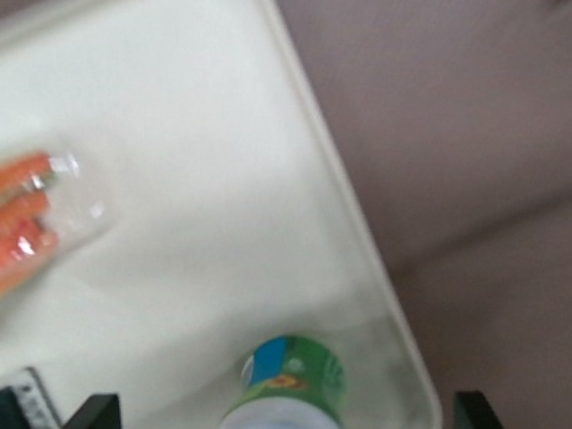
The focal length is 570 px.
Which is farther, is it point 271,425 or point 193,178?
point 193,178

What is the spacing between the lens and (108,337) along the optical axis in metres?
0.289

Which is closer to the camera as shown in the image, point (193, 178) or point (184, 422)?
point (193, 178)

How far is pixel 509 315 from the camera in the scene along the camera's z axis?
0.269 m

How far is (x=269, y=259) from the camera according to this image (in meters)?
0.273

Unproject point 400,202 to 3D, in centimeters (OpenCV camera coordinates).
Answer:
(5.4, -0.6, 26.4)

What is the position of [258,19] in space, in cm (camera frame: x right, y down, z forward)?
(-1.2, -8.7, 25.2)

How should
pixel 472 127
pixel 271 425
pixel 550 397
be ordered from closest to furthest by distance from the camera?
pixel 271 425 < pixel 472 127 < pixel 550 397

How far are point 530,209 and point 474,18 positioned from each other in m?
0.092

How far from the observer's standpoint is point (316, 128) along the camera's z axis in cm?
25.7

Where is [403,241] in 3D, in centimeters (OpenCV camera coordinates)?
(5.6, 1.3, 26.8)

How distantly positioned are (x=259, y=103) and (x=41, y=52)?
102 millimetres

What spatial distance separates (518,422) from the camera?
27.9cm

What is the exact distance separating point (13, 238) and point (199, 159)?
87 mm

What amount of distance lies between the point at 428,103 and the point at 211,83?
0.327 ft

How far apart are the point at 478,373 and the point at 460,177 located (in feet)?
0.326

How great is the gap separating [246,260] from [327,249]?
39 millimetres

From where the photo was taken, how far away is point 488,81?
0.250m

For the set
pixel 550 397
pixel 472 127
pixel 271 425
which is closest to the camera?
pixel 271 425

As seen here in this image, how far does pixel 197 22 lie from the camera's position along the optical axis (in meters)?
0.256

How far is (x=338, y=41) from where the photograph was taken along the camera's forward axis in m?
0.254

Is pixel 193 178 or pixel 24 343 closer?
pixel 193 178

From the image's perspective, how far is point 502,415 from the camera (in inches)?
10.98
